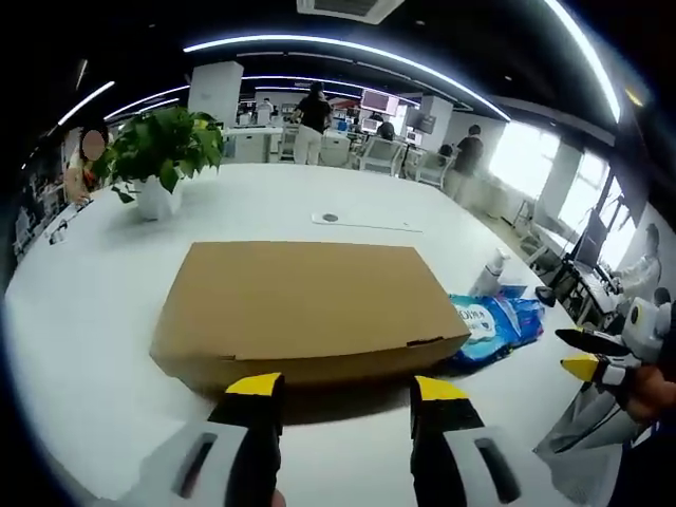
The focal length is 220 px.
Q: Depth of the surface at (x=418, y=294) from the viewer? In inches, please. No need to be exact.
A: roughly 9 in
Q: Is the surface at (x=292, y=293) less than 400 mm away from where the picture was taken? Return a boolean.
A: true
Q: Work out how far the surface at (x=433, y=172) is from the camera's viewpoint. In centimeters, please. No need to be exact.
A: roughly 271 cm
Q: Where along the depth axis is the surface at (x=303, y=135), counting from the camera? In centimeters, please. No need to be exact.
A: roughly 224 cm
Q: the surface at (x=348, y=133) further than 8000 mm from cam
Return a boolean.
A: false
